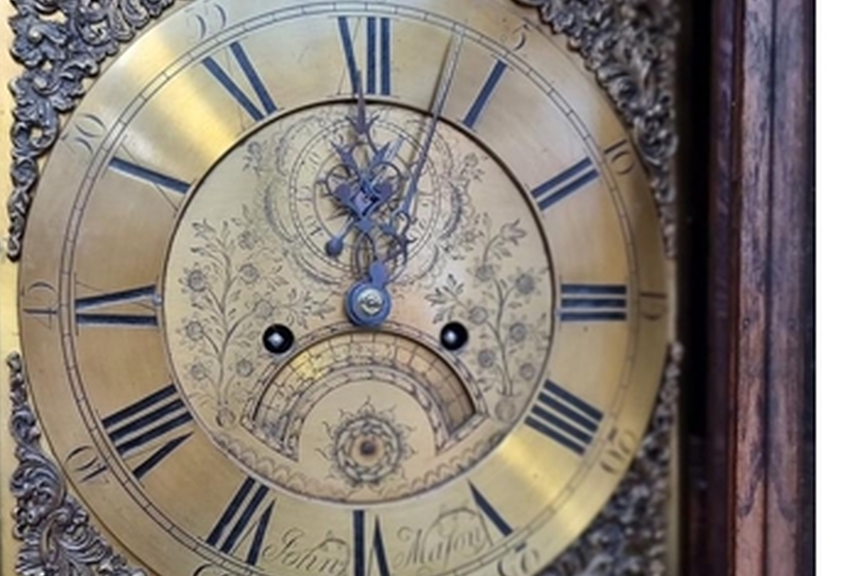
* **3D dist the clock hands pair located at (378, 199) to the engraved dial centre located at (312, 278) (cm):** 4
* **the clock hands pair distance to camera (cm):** 52
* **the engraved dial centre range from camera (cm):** 52
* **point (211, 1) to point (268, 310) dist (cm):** 13
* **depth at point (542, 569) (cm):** 54
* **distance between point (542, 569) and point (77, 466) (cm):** 20
